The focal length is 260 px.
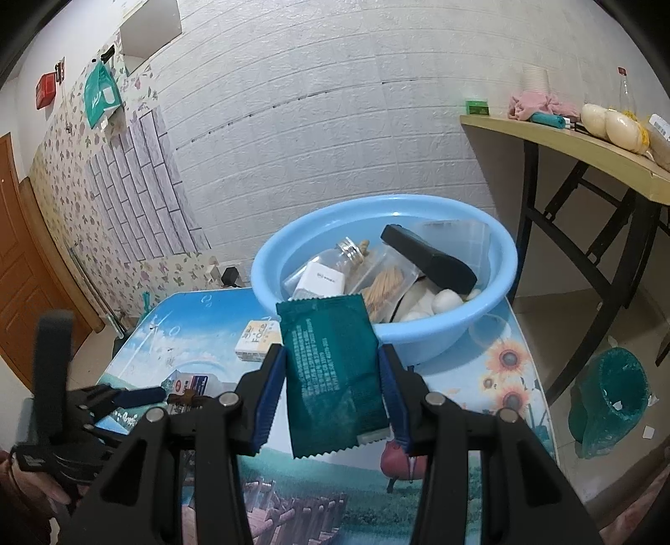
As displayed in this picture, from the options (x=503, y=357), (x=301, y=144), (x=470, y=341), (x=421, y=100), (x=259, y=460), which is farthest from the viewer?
(x=301, y=144)

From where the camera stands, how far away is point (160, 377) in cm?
26.5

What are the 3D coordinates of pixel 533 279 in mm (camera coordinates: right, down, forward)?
(774, -10, 769)

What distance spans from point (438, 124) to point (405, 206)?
0.426 m

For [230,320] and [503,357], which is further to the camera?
[230,320]

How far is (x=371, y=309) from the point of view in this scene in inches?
8.24

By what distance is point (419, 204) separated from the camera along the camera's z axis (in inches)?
12.39

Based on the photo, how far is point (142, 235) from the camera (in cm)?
90.8

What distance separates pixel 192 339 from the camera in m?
0.320

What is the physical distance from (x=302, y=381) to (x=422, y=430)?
5.9 centimetres

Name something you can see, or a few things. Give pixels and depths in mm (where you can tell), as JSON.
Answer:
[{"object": "blue basin", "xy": [494, 247], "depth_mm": 207}, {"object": "green-lined bin", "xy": [611, 394]}, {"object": "wooden side table", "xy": [586, 146]}, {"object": "dark green sachet", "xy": [332, 372], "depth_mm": 109}]

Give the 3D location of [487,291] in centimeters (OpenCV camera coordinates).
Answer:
(10.2, 0.6, 14.7)

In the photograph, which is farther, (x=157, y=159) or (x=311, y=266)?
(x=157, y=159)

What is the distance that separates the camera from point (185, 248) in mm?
917

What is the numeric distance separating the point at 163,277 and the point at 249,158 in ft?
2.495

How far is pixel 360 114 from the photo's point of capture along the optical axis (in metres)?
0.567

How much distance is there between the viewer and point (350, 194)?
2.337 ft

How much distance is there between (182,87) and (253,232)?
574 millimetres
